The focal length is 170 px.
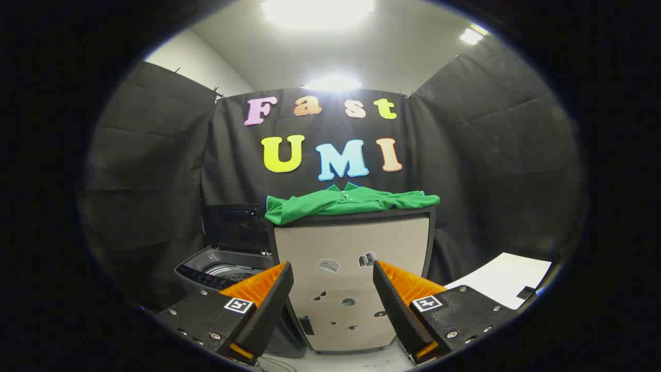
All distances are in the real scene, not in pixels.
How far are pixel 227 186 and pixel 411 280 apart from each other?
3.994ft

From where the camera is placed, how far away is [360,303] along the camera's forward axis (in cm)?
33.1

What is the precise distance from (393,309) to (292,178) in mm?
1122

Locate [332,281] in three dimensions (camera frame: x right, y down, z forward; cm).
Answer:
(0.3, 25.3, 33.9)

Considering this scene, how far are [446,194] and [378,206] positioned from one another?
0.83 meters

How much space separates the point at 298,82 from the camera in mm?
2464

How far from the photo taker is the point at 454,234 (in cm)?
80.4

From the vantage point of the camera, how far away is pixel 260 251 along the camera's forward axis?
0.58 metres

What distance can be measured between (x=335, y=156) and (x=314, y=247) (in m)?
0.93

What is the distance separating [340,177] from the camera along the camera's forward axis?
1.16 meters

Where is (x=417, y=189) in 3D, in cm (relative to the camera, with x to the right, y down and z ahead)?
(62.5, 2.5, 111.9)

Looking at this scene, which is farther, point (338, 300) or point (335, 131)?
point (335, 131)

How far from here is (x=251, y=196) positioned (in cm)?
107.2

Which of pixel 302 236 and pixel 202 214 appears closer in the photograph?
pixel 302 236

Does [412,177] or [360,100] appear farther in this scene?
[360,100]

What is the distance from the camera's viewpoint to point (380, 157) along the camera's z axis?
1.16 metres

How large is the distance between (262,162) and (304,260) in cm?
98.3

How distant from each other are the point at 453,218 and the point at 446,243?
183 mm

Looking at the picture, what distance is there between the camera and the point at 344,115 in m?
1.25

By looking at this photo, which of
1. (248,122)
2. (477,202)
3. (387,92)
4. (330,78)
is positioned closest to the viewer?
(477,202)

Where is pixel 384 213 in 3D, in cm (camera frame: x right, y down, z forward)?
(11.2, 6.6, 34.2)

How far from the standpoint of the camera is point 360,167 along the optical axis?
116.1cm

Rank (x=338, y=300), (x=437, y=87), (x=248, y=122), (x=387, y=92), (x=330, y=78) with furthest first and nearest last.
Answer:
1. (x=330, y=78)
2. (x=387, y=92)
3. (x=248, y=122)
4. (x=437, y=87)
5. (x=338, y=300)
